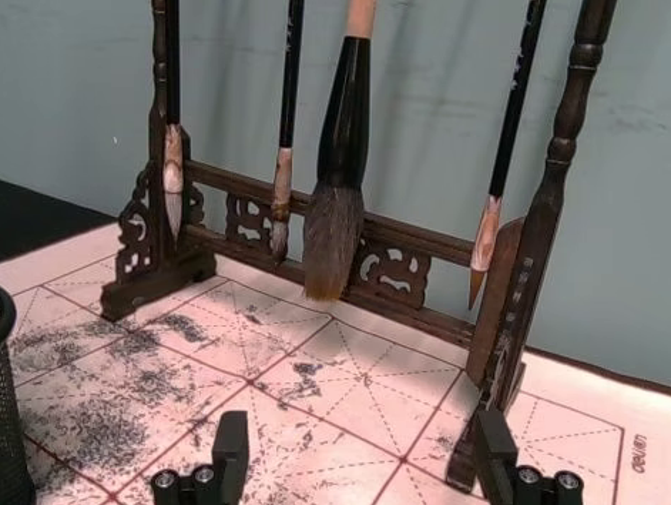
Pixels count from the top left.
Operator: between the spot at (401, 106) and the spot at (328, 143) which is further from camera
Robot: the spot at (401, 106)
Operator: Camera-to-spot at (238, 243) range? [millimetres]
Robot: roughly 371 mm
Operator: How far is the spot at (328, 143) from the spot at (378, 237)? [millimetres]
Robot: roughly 61 mm
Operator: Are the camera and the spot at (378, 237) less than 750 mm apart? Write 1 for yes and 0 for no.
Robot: 1
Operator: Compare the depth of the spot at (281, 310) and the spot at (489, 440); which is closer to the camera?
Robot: the spot at (489, 440)
